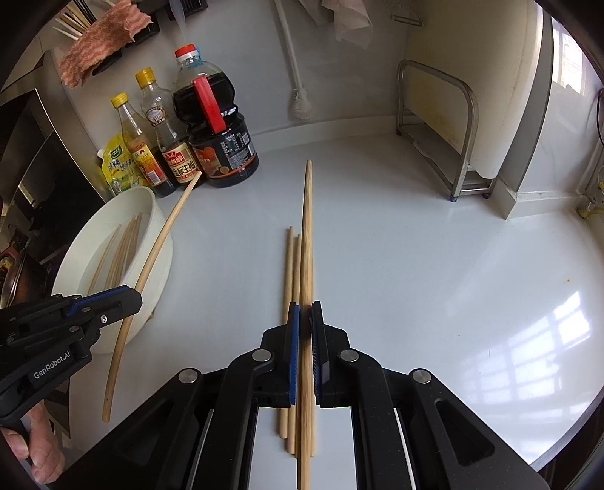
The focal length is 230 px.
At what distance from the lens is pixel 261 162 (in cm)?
40.5

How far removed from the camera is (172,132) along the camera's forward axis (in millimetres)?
310

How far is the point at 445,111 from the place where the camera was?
22.4 cm

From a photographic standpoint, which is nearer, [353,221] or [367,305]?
[367,305]

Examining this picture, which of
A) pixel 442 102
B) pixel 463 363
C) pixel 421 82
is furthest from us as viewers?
pixel 421 82

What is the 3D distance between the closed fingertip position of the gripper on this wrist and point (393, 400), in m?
0.07

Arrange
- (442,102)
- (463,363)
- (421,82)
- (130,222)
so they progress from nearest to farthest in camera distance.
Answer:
(463,363)
(442,102)
(421,82)
(130,222)

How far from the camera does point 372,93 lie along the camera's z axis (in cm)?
34.0

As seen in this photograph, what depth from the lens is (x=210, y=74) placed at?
0.23 m

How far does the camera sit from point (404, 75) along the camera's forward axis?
28.2 centimetres

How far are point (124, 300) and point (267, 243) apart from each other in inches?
7.40

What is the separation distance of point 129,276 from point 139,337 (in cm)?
10.2

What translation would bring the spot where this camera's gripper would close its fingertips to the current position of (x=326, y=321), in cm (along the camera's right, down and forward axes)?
(2.1, 2.6, 8.9)

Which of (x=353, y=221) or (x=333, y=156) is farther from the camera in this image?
(x=333, y=156)

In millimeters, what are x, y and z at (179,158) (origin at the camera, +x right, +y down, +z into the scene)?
(-218, -173, 340)

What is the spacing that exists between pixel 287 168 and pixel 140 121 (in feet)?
0.98

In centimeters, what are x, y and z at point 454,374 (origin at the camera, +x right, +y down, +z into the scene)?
(14.0, 10.9, 16.2)

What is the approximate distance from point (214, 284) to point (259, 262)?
6.2 centimetres

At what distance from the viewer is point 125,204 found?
13.15 inches

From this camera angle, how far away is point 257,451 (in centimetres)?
15.3

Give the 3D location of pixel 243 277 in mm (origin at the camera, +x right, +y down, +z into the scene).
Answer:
(-70, 25, 265)

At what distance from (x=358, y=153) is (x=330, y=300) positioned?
0.900ft

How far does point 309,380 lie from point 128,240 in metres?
0.38

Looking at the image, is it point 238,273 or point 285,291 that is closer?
point 285,291

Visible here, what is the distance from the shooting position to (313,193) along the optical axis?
32.6cm

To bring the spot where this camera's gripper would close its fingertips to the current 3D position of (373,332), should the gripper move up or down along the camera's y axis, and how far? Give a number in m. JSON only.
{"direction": "down", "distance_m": 0.035}

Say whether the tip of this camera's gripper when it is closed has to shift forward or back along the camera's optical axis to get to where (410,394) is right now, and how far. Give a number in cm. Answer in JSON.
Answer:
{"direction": "back", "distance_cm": 7.0}
